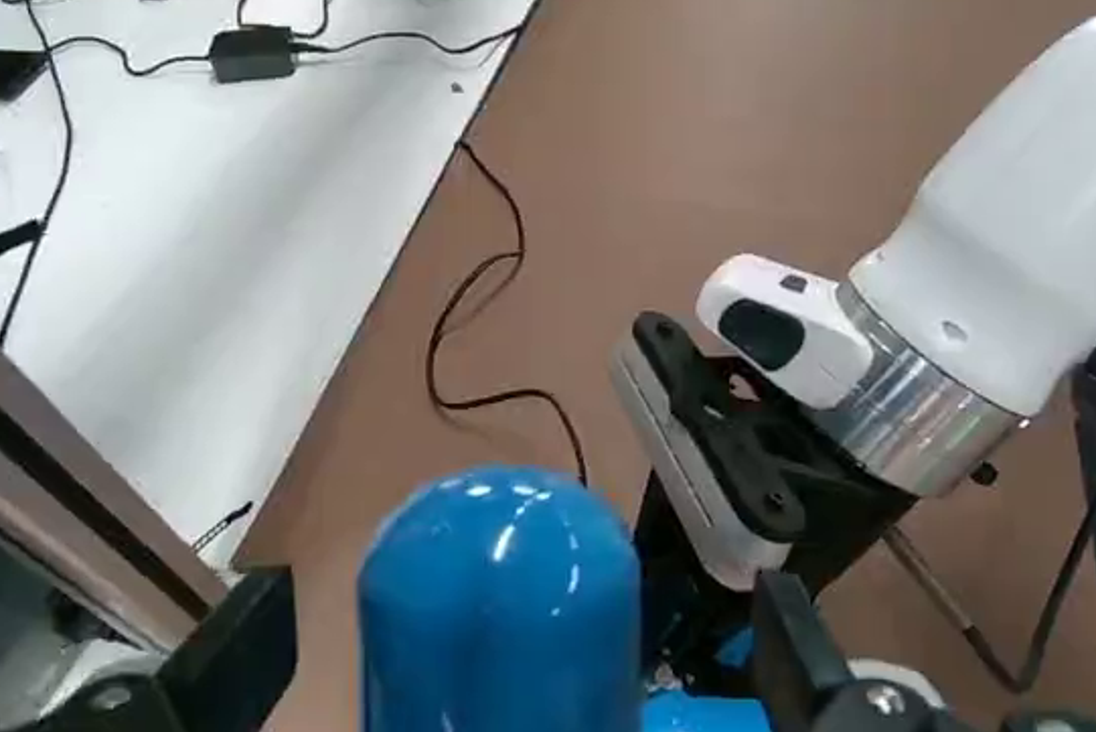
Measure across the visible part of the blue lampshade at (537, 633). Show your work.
Real size: about 4.4 cm
Endpoints: (359, 633), (639, 633)
Apparent size = 639 - 359 = 280 px
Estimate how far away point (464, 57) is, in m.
0.871
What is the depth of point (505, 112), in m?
0.790
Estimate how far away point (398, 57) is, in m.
0.879
